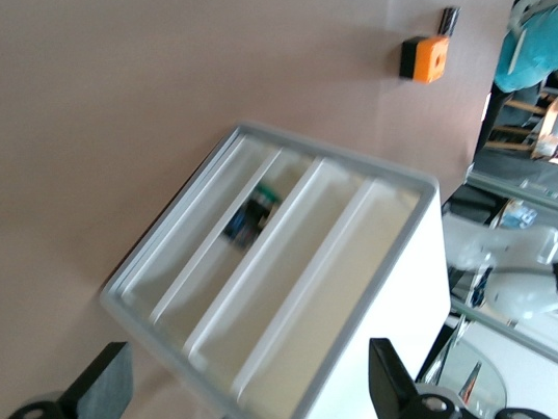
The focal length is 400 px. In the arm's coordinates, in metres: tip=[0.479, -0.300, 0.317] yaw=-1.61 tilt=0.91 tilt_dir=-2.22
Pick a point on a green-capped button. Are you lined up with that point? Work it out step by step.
Green-capped button: at (257, 208)
Where the gripper would land, going straight down: (1, 138)
Error right in the picture ≈ 0.201 m
Error up in the picture ≈ -0.125 m
Picture right, in the arm's axes = (cos(yaw), sin(yaw)) = (cos(-1.61), sin(-1.61)) = (-0.039, -0.999)
Picture up, in the arm's axes = (-sin(yaw), cos(yaw)) = (0.999, -0.039)
Move = error right × picture right + error up × picture up = 0.201 × (-0.039, -0.999) + (-0.125) × (0.999, -0.039) = (-0.133, -0.196) m
Target = tip + move = (0.479, -0.300) + (-0.133, -0.196) = (0.346, -0.496) m
Length of the move = √((-0.133)² + (-0.196)²) = 0.237 m
Lined up (within 0.02 m)? 0.237 ≥ 0.02, so no
